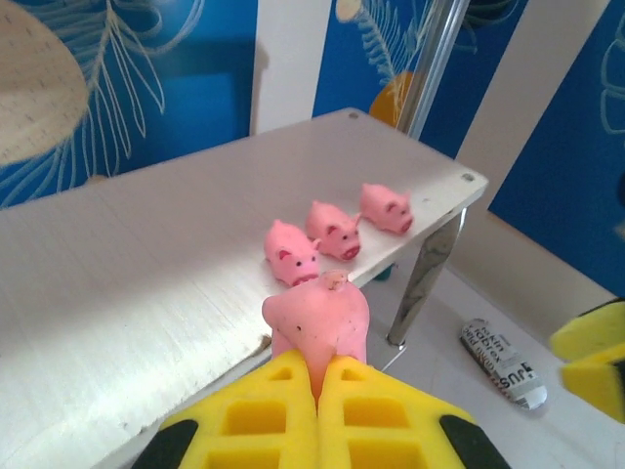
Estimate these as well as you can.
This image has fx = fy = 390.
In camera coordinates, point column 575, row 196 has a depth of 25.7 inches.
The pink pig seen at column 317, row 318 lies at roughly 3.7 inches from the camera.
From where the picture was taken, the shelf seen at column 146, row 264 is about 9.8 inches away.
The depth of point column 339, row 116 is 18.4 inches.
